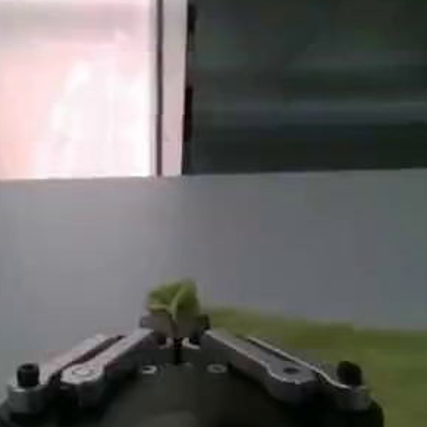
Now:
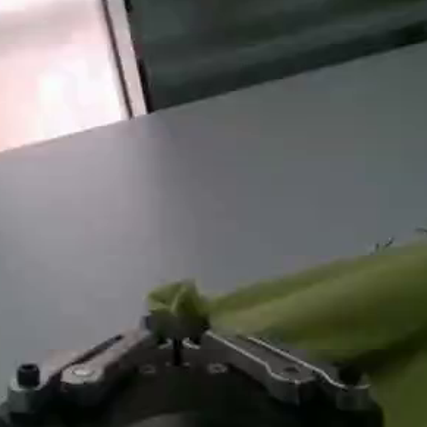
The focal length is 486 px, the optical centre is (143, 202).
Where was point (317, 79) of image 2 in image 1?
[413, 186]
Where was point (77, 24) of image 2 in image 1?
[123, 28]
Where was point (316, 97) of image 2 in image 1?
[416, 214]
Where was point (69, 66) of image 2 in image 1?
[106, 71]
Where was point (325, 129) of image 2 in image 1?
out of view
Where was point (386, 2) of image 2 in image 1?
out of view
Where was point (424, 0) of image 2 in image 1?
out of view
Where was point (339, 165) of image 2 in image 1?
out of view
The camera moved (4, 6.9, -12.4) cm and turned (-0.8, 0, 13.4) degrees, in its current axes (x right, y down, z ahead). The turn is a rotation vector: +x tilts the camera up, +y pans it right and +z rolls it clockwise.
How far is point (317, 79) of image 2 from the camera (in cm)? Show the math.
In image 1: (413, 186)
Lens distortion: small
Corrected for the turn = (413, 186) rotated by (0.8, 0, -13.4) degrees = (402, 117)
Shift in x = 402 - 317 = 85 px
Pixels from centre = 402 - 143 = 259 px
Depth = (focal length * move right - pixels from centre * move ahead) / shift = (486 * 4 - 259 * (-12.4)) / 85 = (1944 - (-3211.6)) / 85 = 5155.6 / 85 = 60.7 cm
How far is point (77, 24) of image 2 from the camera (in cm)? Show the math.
In image 1: (123, 28)
Lens distortion: small
Corrected for the turn = (123, 28) rotated by (0.8, 0, -13.4) degrees = (82, 30)
Shift in y = 30 - 24 = 6 px, too small to triangulate
Depth ~ 163.7 cm
